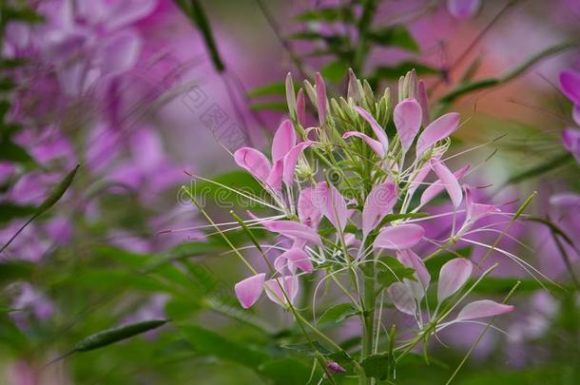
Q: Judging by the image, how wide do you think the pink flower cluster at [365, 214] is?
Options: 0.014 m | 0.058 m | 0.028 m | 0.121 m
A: 0.121 m
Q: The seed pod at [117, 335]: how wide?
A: 0.007 m
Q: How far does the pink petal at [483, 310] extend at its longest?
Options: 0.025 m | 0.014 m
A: 0.025 m
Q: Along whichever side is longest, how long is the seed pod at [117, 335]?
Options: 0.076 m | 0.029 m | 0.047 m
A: 0.047 m
